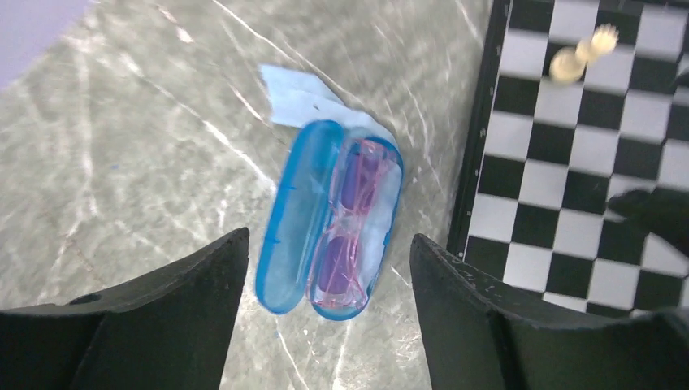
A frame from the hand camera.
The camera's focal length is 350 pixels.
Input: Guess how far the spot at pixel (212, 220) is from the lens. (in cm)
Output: About 33.5 cm.
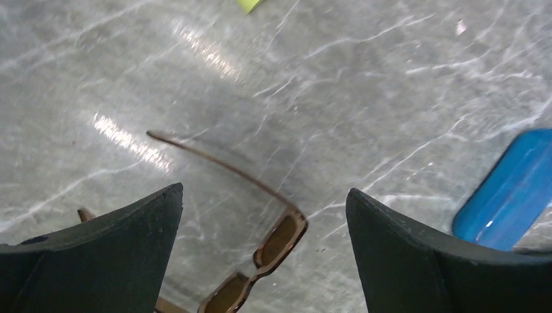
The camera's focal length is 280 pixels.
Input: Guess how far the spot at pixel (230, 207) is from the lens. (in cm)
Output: About 26.4 cm.
